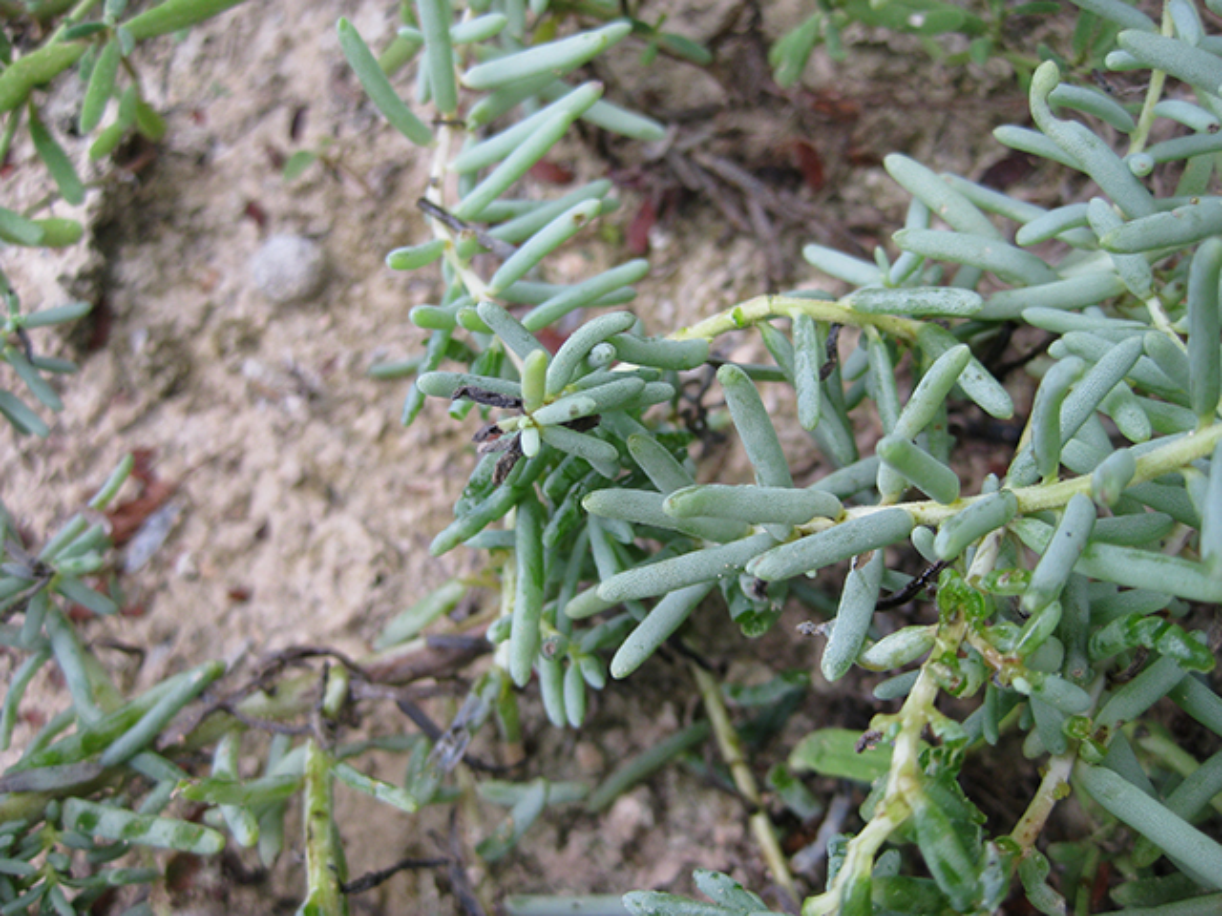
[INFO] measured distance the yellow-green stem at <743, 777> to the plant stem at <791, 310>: 4.9 cm
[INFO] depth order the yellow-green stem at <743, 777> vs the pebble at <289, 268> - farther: the pebble
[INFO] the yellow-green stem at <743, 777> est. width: 0.2 cm
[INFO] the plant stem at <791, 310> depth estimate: 9.6 cm
